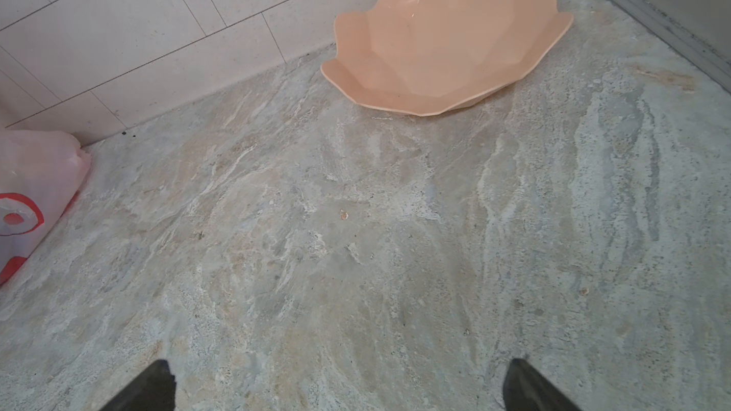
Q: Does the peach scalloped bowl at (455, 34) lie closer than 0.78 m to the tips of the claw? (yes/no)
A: Yes.
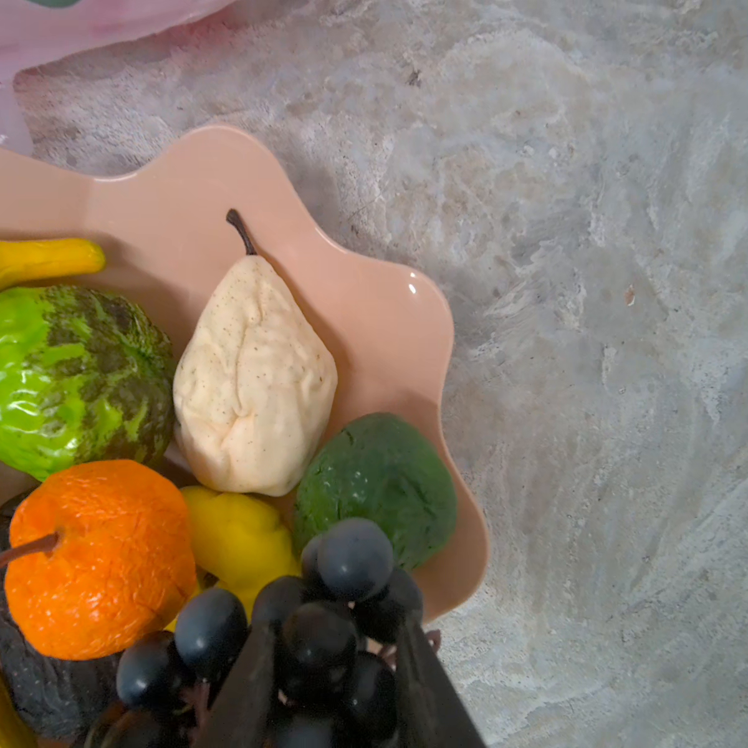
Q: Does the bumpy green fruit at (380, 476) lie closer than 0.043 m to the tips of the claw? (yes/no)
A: No.
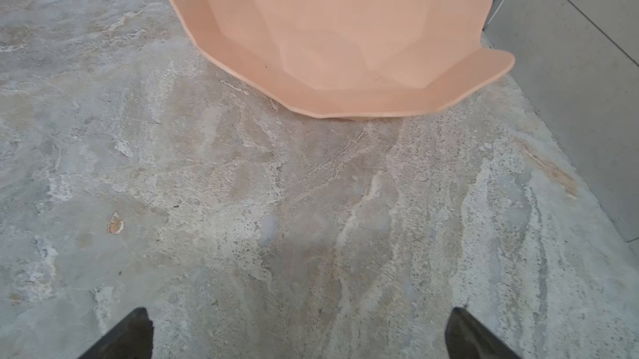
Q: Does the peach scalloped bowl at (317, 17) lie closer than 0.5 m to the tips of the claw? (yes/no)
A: Yes.
